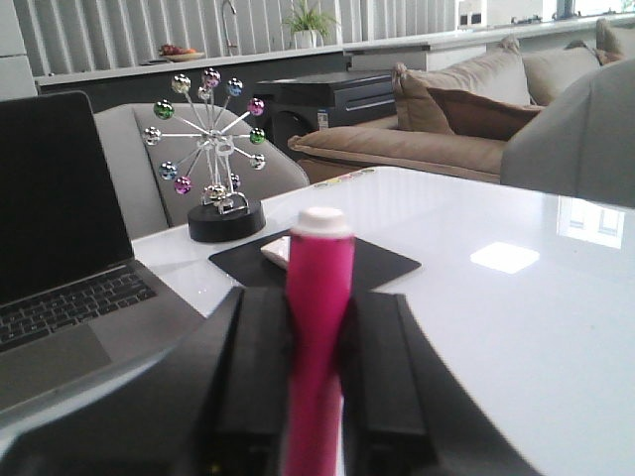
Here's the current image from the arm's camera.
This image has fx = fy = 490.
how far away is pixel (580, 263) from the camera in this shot ~49.7 centimeters
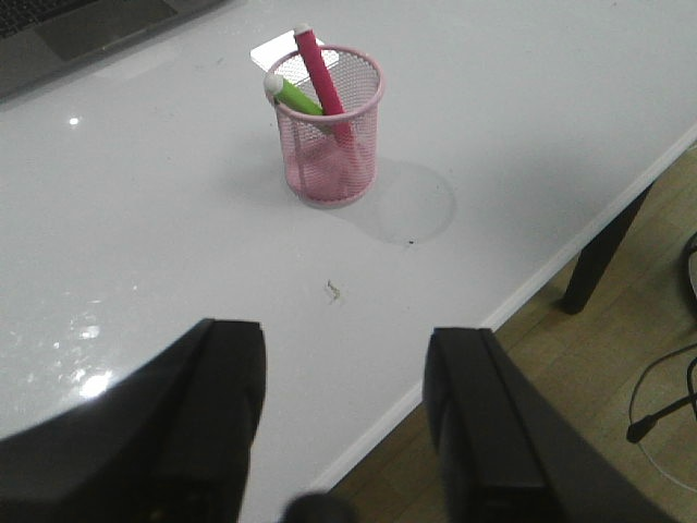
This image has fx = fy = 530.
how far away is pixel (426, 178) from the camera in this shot ~46.8 centimeters
